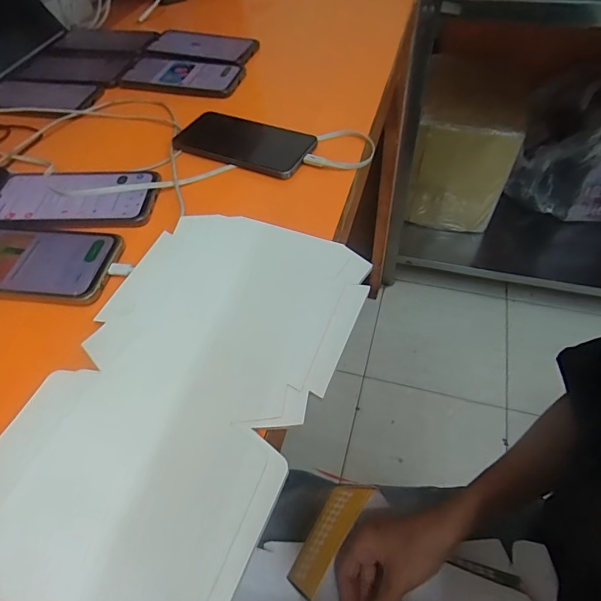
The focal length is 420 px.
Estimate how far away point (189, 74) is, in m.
0.604
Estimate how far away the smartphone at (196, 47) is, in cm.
66.0
